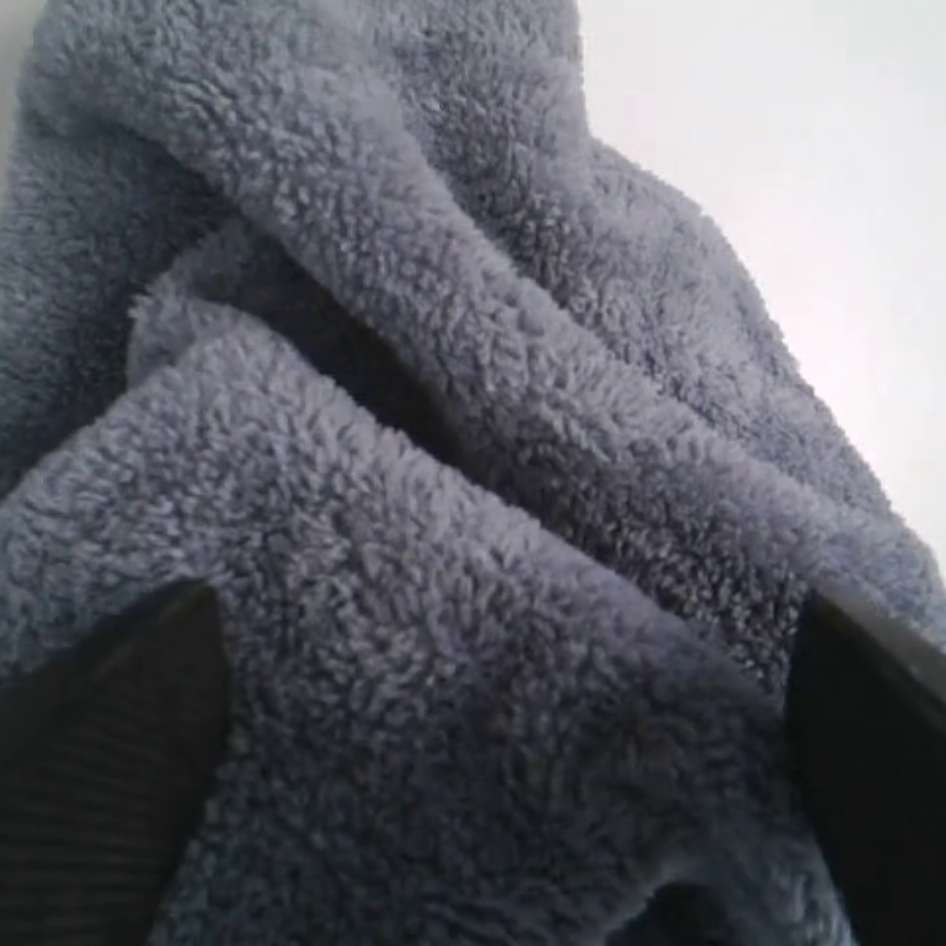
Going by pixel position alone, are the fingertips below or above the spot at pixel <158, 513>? below
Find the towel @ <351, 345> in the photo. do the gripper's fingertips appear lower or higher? lower
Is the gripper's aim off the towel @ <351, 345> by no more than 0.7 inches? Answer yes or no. no
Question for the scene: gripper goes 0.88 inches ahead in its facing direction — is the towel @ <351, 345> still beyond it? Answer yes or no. yes
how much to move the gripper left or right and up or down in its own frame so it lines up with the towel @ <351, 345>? left 0.9 inches / up 1.3 inches
